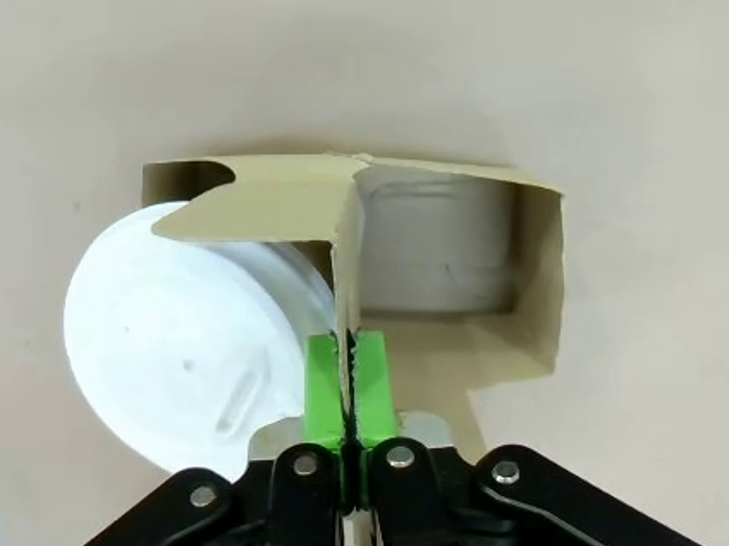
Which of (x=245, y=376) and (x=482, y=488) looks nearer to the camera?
(x=482, y=488)

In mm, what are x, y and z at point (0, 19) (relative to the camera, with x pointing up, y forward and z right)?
(153, 314, -221)

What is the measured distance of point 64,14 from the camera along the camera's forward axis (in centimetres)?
31.5

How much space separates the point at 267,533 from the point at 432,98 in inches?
10.80

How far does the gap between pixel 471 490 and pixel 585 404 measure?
0.29 meters

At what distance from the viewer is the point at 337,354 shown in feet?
0.50

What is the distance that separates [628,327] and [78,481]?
36.9 centimetres

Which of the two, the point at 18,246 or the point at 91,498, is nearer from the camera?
the point at 18,246

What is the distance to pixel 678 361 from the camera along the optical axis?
0.36m

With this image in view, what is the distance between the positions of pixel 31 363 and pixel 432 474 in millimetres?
340

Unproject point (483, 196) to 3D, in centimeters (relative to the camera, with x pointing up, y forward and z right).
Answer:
(4.1, 33.8, 6.6)

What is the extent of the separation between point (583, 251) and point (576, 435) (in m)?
0.12

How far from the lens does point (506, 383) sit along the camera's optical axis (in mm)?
362

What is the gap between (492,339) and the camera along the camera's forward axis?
35.5 cm

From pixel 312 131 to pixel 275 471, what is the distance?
0.25m

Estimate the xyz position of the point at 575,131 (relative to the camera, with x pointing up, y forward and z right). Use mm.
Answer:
(78, 332, 119)

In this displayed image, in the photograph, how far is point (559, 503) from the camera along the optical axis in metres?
0.10

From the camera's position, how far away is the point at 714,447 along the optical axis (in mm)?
375

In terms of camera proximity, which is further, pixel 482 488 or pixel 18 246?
pixel 18 246

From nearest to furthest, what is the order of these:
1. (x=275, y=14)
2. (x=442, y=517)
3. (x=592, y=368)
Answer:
(x=442, y=517)
(x=275, y=14)
(x=592, y=368)

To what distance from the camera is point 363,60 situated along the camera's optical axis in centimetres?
32.4

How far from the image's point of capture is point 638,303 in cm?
35.3

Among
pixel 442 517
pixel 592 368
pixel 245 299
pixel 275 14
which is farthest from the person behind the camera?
pixel 592 368
